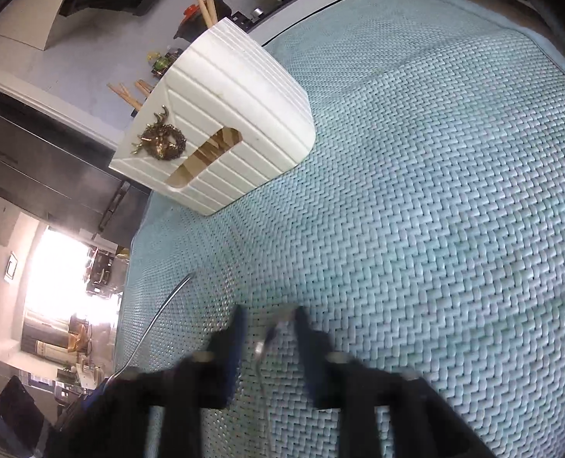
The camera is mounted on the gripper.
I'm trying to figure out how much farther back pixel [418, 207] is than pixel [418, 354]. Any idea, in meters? 0.029
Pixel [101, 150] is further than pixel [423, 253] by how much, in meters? 0.529
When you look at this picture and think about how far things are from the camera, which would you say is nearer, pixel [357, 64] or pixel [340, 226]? pixel [340, 226]
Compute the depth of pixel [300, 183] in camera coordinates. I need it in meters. 0.181
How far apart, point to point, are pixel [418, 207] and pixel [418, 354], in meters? 0.074
